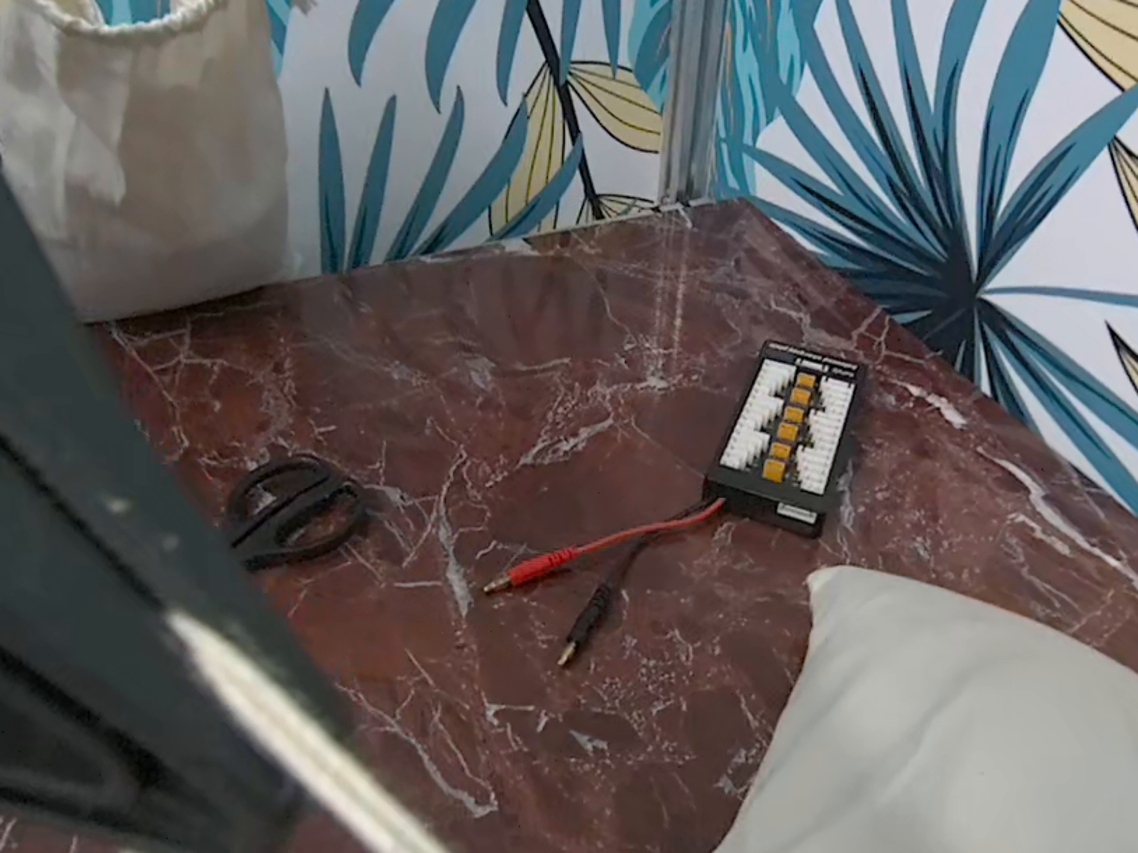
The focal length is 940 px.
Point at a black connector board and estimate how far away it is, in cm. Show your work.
Location: (778, 476)
Edges: (735, 417), (849, 455)
Size in the image = √((849 − 735)² + (455 − 417)²) = 120 px
Physical size ≈ 6.8 cm
Distance = focal length × physical size / size in the image = 940 × 6.8 / 120 = 53.3 cm
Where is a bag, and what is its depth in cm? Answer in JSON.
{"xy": [134, 115], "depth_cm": 39.8}
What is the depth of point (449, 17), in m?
0.666
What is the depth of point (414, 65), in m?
0.671
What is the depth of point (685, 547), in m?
0.491
